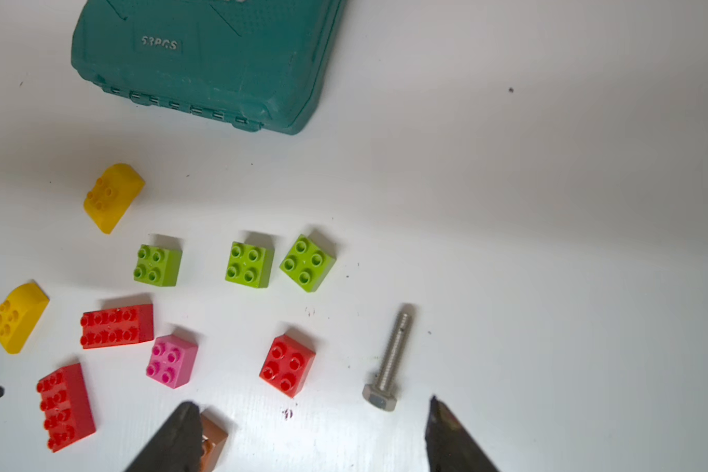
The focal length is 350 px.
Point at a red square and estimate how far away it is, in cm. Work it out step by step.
Pixel: (286, 366)
Edge pixels: (266, 356), (306, 374)
Span in the image = √((306 - 266)² + (374 - 356)²) = 44 px
Real span ≈ 3.4 cm
Distance = focal length · real span / span in the image = 350 · 3.4 / 44 = 27.0 cm
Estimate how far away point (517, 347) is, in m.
0.24
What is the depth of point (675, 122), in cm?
23.9
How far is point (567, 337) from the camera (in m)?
0.24
